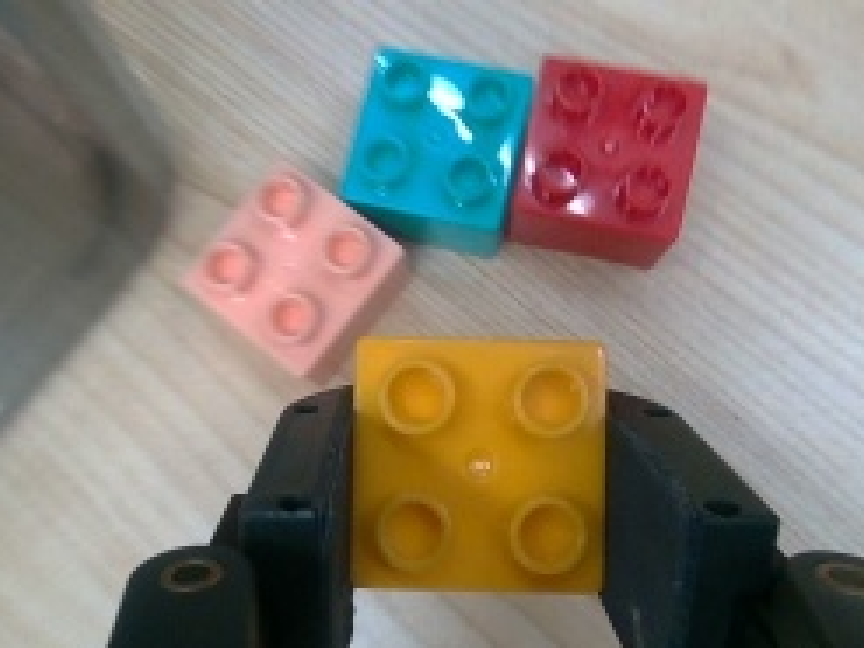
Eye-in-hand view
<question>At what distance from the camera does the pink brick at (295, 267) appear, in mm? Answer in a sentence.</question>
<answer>In camera coordinates, the pink brick at (295, 267) has a depth of 145 mm.</answer>
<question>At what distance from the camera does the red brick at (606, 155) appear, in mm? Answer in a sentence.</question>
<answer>In camera coordinates, the red brick at (606, 155) has a depth of 143 mm.</answer>
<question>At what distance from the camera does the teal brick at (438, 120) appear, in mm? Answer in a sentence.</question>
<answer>In camera coordinates, the teal brick at (438, 120) has a depth of 146 mm.</answer>
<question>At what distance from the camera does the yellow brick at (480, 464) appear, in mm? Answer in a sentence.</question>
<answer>In camera coordinates, the yellow brick at (480, 464) has a depth of 106 mm.</answer>
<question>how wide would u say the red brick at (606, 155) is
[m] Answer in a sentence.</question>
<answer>The width across the red brick at (606, 155) works out to 0.031 m.</answer>
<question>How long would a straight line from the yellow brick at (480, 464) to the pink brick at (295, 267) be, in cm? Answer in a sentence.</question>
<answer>The pink brick at (295, 267) lies at a distance from the yellow brick at (480, 464) of about 6.1 cm.</answer>
